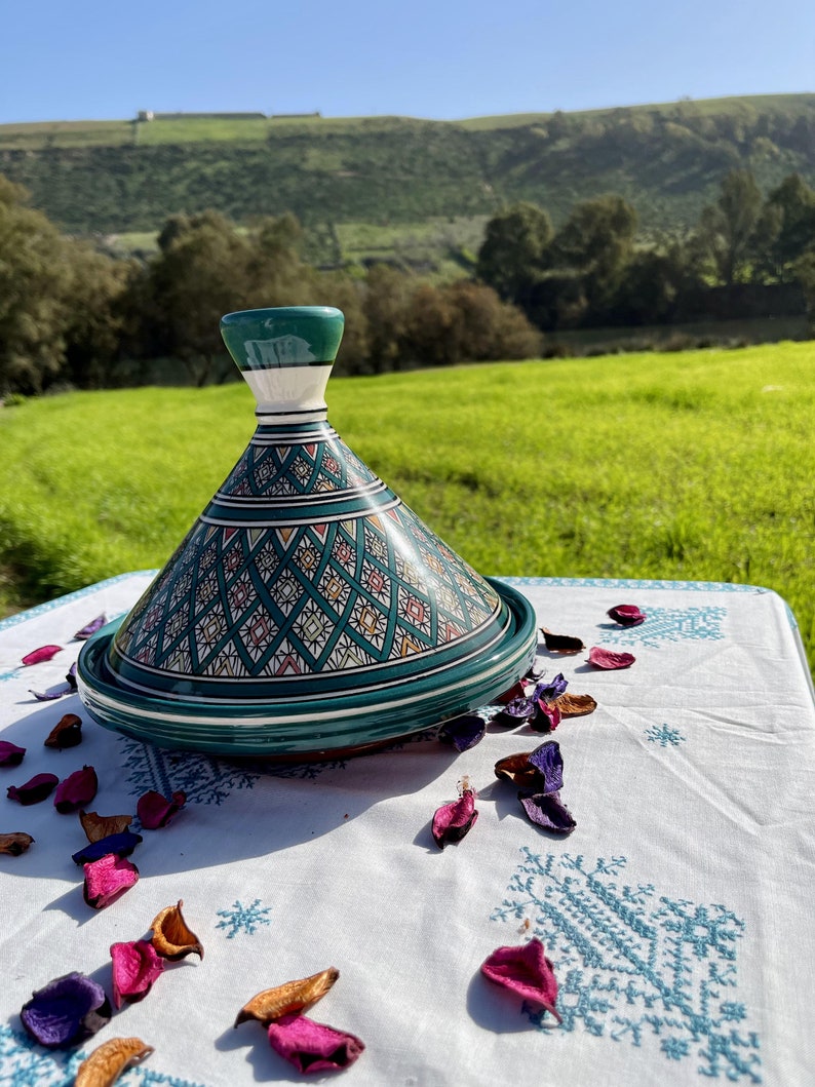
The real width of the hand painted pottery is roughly 26.4 centimetres.
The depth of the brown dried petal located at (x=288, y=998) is 52.3 centimetres.
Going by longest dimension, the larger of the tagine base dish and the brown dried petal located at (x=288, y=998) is the tagine base dish.
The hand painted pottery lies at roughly 67.8 centimetres from the camera.
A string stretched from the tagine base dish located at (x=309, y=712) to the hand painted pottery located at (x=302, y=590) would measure 8.3 centimetres.
